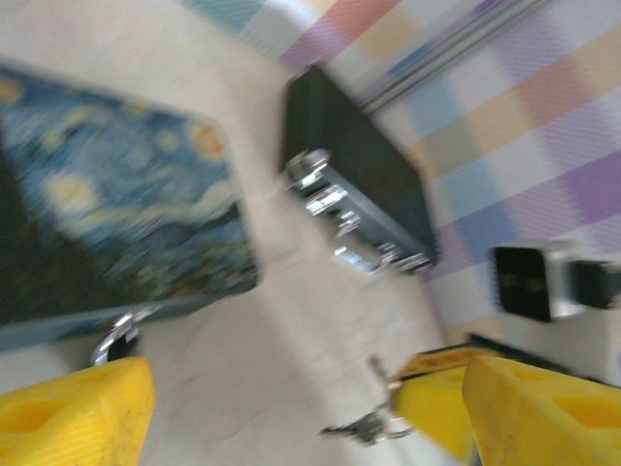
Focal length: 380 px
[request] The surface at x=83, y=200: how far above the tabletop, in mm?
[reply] 75mm.
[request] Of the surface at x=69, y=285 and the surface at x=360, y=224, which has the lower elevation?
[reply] The surface at x=360, y=224.
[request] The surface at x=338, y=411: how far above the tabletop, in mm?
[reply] 0mm.
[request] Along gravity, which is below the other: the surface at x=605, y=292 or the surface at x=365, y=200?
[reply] The surface at x=365, y=200.
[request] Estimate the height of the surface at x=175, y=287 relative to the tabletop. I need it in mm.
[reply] 75mm.
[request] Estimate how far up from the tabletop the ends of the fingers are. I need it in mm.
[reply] 186mm.
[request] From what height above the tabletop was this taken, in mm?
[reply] 251mm.
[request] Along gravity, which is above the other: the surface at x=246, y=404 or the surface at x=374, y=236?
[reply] The surface at x=374, y=236.
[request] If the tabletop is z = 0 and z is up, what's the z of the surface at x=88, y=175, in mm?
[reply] 76mm.
